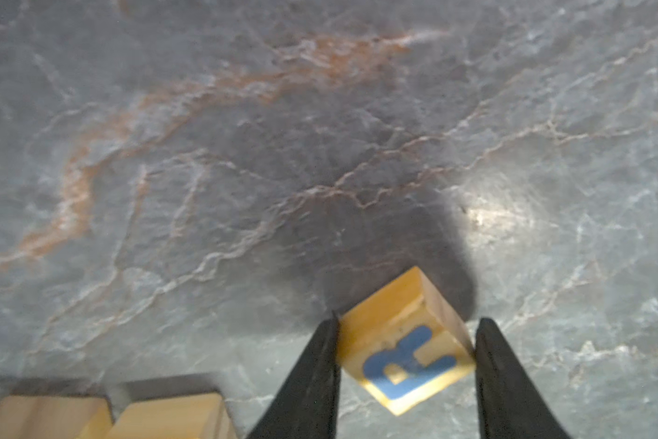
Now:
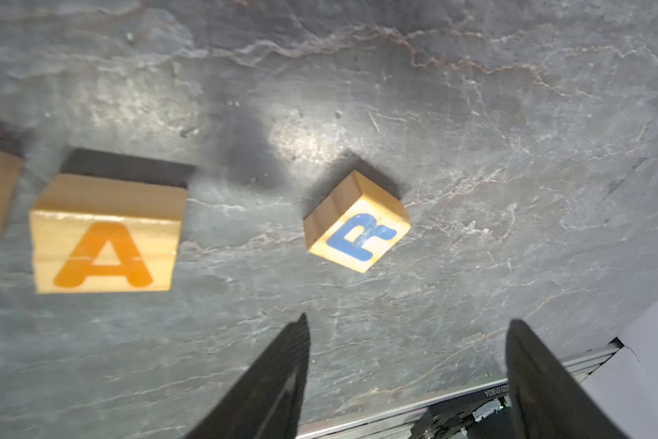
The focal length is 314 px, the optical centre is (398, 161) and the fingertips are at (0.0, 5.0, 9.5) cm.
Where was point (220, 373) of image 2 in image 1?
out of view
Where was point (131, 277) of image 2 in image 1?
out of view
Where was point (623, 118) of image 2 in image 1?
out of view
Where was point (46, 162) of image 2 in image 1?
[122, 397]
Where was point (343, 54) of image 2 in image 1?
[281, 232]
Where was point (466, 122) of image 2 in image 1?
[479, 232]
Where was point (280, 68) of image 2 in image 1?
[235, 270]
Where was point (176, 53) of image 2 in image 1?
[155, 292]
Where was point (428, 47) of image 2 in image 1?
[367, 182]
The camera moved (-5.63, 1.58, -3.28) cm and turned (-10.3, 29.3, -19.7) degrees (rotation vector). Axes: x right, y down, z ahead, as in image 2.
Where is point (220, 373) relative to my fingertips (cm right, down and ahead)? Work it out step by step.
Same point in image 1: out of view, so can't triangulate
Depth by eye ≈ 15.9 cm
Right of the camera ≈ -9.1 cm
Down from the camera ≈ 10.1 cm
From the fingertips = (right, down, depth) - fingertips = (-9.1, 10.1, 15.9) - (0.0, 5.0, 9.5) = (-9.1, 5.1, 6.4) cm
Between the fingers? no
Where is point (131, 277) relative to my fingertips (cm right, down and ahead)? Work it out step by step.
Same point in image 1: out of view, so can't triangulate
Depth by eye ≈ 9.2 cm
Right of the camera ≈ -7.8 cm
Down from the camera ≈ 3.2 cm
From the fingertips = (right, down, depth) - fingertips = (-7.8, 3.2, 9.2) - (0.0, 5.0, 9.5) = (-7.8, -1.8, -0.3) cm
Between the fingers? no
